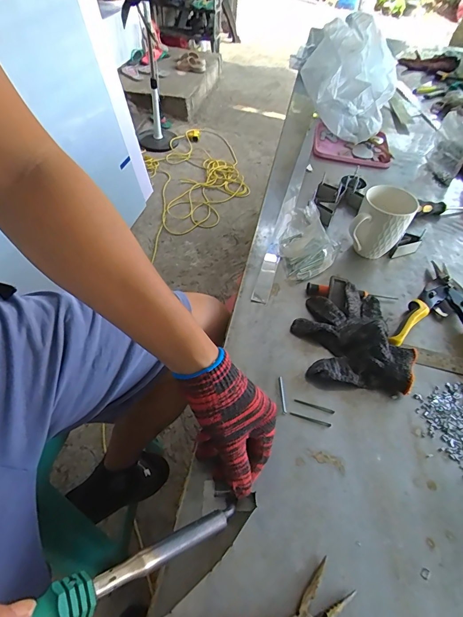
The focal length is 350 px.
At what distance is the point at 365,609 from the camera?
1.034 ft

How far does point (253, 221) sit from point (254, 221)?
11 millimetres

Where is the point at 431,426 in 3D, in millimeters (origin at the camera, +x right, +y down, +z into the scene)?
(249, 147, 432)

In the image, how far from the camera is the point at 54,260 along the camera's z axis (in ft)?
1.02

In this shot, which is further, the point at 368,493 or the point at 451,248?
the point at 451,248

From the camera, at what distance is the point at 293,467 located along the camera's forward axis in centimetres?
38.9

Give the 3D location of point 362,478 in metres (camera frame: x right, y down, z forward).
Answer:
(0.146, 0.190, 0.387)

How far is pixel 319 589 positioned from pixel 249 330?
29.7 cm

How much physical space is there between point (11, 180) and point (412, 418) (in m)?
0.50

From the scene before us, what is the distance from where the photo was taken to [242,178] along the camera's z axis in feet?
7.07

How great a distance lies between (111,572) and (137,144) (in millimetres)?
1904

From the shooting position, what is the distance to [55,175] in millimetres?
295

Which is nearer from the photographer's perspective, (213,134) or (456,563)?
(456,563)

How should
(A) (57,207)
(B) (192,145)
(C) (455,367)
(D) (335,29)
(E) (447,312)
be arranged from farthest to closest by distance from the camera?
1. (B) (192,145)
2. (D) (335,29)
3. (E) (447,312)
4. (C) (455,367)
5. (A) (57,207)

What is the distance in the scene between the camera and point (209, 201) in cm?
200.0

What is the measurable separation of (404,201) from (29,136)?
53.5 centimetres

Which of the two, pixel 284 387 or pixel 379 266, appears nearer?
pixel 284 387

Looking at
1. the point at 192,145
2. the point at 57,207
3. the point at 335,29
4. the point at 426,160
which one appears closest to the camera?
the point at 57,207

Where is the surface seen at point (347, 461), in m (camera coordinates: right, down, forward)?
(0.133, 0.175, 0.397)

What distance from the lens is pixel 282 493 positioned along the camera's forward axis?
14.66 inches

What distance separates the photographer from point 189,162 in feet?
7.42

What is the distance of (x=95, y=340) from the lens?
0.45 m

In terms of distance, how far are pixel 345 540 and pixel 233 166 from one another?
2.18 meters
